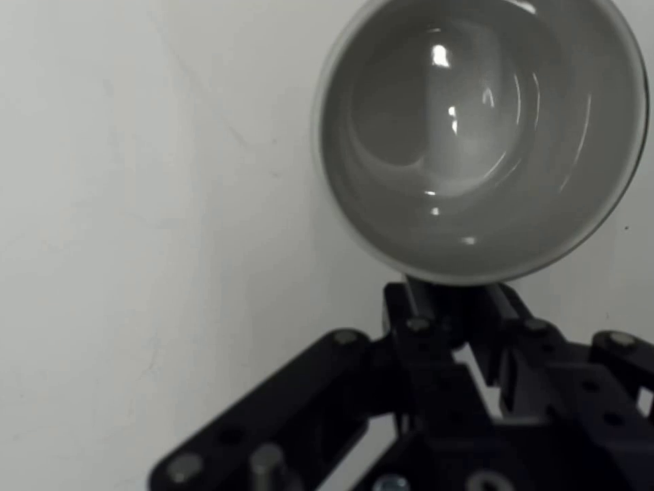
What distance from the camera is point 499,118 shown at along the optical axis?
8.00 inches

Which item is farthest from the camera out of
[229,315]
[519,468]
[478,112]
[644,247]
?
[229,315]

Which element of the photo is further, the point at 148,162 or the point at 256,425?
the point at 148,162

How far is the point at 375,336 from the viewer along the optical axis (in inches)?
10.56

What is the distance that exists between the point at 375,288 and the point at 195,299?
98 mm

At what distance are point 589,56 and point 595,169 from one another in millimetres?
35

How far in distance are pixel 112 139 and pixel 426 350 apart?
0.21 m

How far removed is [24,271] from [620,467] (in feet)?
0.98

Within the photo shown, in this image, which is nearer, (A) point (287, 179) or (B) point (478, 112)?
(B) point (478, 112)

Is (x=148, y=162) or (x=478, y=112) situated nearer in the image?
(x=478, y=112)

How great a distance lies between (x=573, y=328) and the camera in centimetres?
25.0

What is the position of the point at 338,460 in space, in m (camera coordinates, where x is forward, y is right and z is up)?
(0.115, 0.003, -0.049)

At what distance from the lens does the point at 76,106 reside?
0.839 ft

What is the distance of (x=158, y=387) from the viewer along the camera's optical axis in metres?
0.30

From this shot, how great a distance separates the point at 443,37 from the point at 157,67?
0.14 metres

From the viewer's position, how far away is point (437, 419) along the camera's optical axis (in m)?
0.09

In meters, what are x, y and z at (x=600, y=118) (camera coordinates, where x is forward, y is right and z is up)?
(0.152, 0.085, 0.040)

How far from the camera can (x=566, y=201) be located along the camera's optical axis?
0.16 meters

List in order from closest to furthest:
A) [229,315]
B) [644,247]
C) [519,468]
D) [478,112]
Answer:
[519,468], [478,112], [644,247], [229,315]

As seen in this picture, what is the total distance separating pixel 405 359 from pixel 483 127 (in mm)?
129

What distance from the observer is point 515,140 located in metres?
0.20

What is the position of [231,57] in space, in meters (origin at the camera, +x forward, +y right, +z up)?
(0.239, -0.045, 0.089)

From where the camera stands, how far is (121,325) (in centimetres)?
28.8
